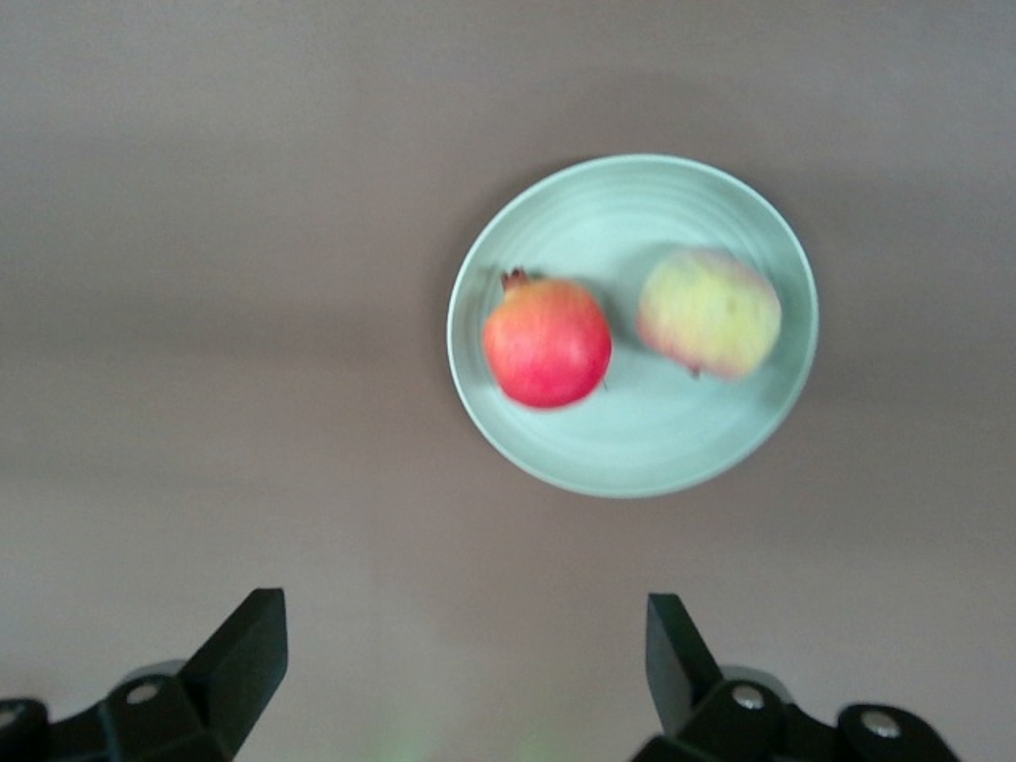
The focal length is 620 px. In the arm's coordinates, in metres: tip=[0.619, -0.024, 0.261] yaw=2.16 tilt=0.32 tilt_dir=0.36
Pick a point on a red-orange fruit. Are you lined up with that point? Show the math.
Red-orange fruit: at (546, 345)
Going straight down, the gripper lands at: (515, 336)
Error right in the picture ≈ 0.018 m
Error up in the picture ≈ -0.004 m
Picture right, in the arm's axes = (cos(yaw), sin(yaw)) = (cos(2.16), sin(2.16)) = (-0.556, 0.831)
Picture up, in the arm's axes = (-sin(yaw), cos(yaw)) = (-0.831, -0.556)
Move = error right × picture right + error up × picture up = 0.018 × (-0.556, 0.831) + (-0.004) × (-0.831, -0.556) = (-0.007, 0.017) m
Goal = tip + move = (0.619, -0.024) + (-0.007, 0.017) = (0.612, -0.007) m
Length of the move = √((-0.007)² + 0.017²) = 0.018 m
Lined up (within 0.02 m)? 0.018 < 0.02, so yes
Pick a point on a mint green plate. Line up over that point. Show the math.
Mint green plate: at (634, 453)
Going straight down, the gripper lands at: (515, 336)
Error right in the picture ≈ 0.080 m
Error up in the picture ≈ -0.104 m
Picture right, in the arm's axes = (cos(yaw), sin(yaw)) = (cos(2.16), sin(2.16)) = (-0.556, 0.831)
Picture up, in the arm's axes = (-sin(yaw), cos(yaw)) = (-0.831, -0.556)
Move = error right × picture right + error up × picture up = 0.080 × (-0.556, 0.831) + (-0.104) × (-0.831, -0.556) = (0.042, 0.124) m
Goal = tip + move = (0.619, -0.024) + (0.042, 0.124) = (0.661, 0.100) m
Length of the move = √(0.042² + 0.124²) = 0.131 m
Lined up before moving (within 0.02 m)? 0.131 ≥ 0.02, so no
